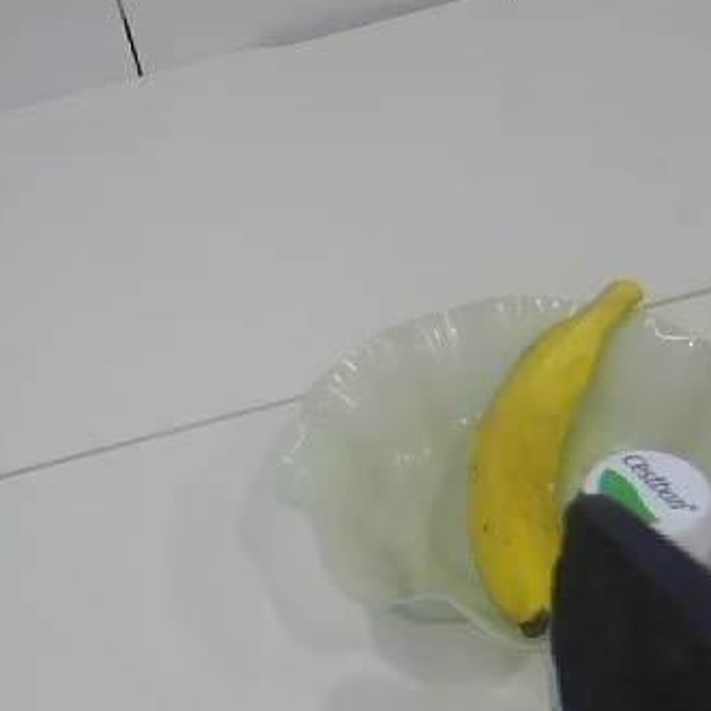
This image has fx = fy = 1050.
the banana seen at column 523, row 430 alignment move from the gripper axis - Right: 4.9 inches, down: 6.3 inches
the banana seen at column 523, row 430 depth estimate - 19.2 inches
